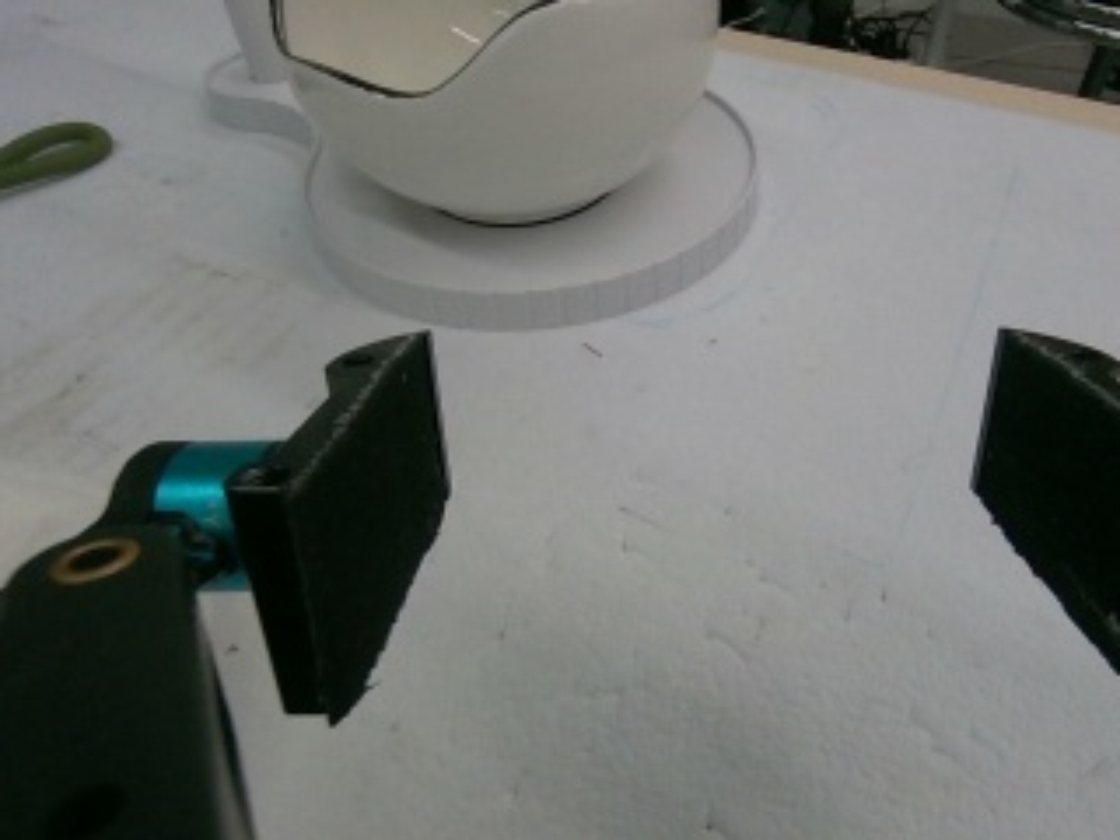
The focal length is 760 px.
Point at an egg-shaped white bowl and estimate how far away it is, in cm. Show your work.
Pixel: (505, 131)
Edge pixels: (306, 112), (687, 112)
Apparent size = 687 - 306 = 381 px
Actual size ≈ 11.0 cm
Depth = focal length * actual size / apparent size = 760 * 11.0 / 381 = 21.9 cm
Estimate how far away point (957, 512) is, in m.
0.191
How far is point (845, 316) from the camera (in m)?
0.241
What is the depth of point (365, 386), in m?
0.089
